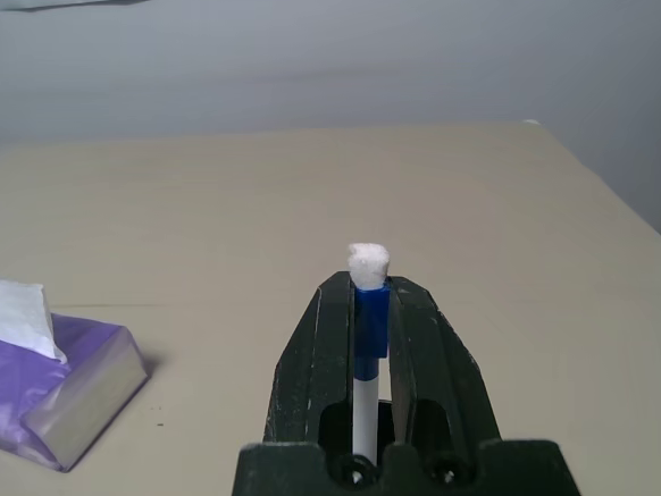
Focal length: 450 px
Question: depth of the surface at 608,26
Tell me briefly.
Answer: Around 125.5 cm.

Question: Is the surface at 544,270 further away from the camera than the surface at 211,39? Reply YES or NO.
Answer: NO

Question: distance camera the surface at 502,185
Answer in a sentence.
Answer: The surface at 502,185 sits about 69.5 cm away.

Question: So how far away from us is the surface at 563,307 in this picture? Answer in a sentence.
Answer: That's 43.8 cm.

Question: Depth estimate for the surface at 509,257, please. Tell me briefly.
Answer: Close to 51.9 cm.

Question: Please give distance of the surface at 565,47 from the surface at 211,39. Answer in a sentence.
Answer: It's about 101.1 cm.

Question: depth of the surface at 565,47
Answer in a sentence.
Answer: Its depth is about 128.3 cm.

